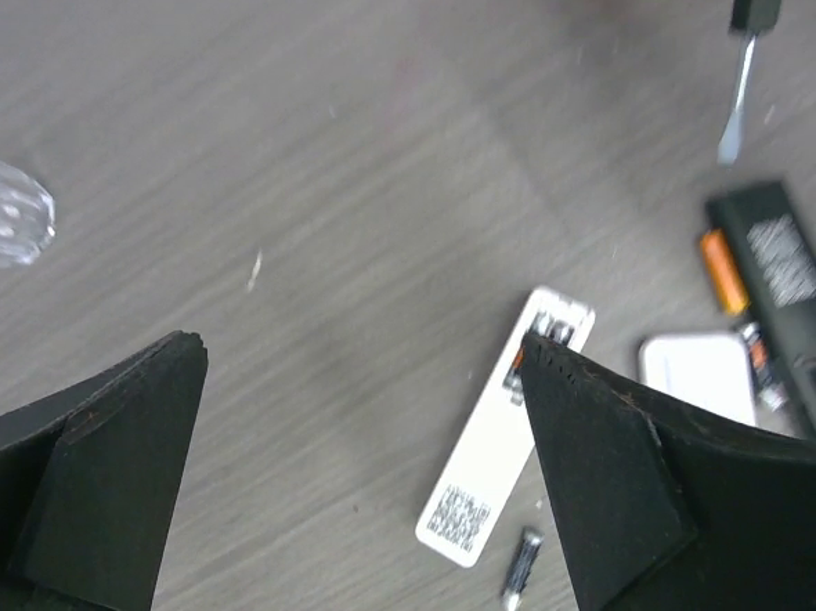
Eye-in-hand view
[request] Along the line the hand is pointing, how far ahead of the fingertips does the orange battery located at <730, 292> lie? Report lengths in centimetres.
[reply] I'd say 9.3cm.
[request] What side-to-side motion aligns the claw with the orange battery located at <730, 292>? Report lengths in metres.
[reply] It comes to 0.191m to the right.
